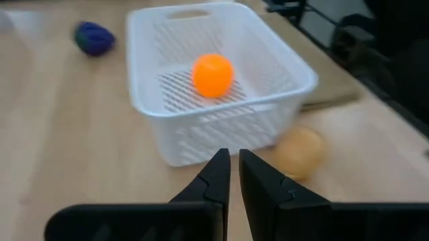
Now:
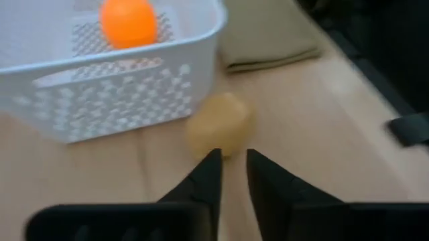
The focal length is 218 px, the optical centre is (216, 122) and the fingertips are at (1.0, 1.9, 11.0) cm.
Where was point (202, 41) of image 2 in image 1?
[296, 94]
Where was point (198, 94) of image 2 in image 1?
[279, 130]
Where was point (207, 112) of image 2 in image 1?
[290, 142]
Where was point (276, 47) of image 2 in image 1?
[323, 92]
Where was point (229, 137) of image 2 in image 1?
[310, 160]
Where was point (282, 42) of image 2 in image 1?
[327, 88]
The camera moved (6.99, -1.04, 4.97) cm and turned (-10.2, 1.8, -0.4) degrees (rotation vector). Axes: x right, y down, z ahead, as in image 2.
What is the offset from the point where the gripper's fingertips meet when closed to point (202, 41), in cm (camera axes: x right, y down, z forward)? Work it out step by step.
In image 1: (296, 94)
Lens distortion: small
With the camera's turn undone = (296, 94) rotated by (10.2, -1.8, 0.4) degrees = (292, 54)
Disparity in x = 292 - 202 = 90 px
Pixels from centre = 292 - 216 = 76 px
Depth = (focal length * move right - pixels from centre * move ahead) / disparity = (218 * 6.99 - 76 * 4.97) / 90 = (1523.82 - 377.72) / 90 = 1146.1 / 90 = 12.7 cm
Right of the camera = (x - centre x) * depth / focal length = (202 - 216) * 12.7 / 218 = -0.8 cm
Down from the camera = (y - centre y) * depth / focal length = (41 - 122) * 12.7 / 218 = -4.7 cm
Offset = (right, down, depth) - fingertips = (-0.8, -4.7, 12.7) - (1.0, 1.9, 11.0) = (-1.8, -6.6, 1.7) cm
Between the fingers? no
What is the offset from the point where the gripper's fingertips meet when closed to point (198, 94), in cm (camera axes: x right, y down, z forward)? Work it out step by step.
In image 1: (279, 130)
Lens distortion: small
With the camera's turn undone = (279, 130) rotated by (10.2, -1.8, 0.4) degrees = (272, 91)
Disparity in x = 272 - 198 = 74 px
Pixels from centre = 272 - 216 = 56 px
Depth = (focal length * move right - pixels from centre * move ahead) / disparity = (218 * 6.99 - 56 * 4.97) / 74 = (1523.82 - 278.32) / 74 = 1245.5 / 74 = 16.8 cm
Right of the camera = (x - centre x) * depth / focal length = (198 - 216) * 16.8 / 218 = -1.4 cm
Down from the camera = (y - centre y) * depth / focal length = (94 - 122) * 16.8 / 218 = -2.2 cm
Offset = (right, down, depth) - fingertips = (-1.4, -2.2, 16.8) - (1.0, 1.9, 11.0) = (-2.4, -4.1, 5.8) cm
Between the fingers? no
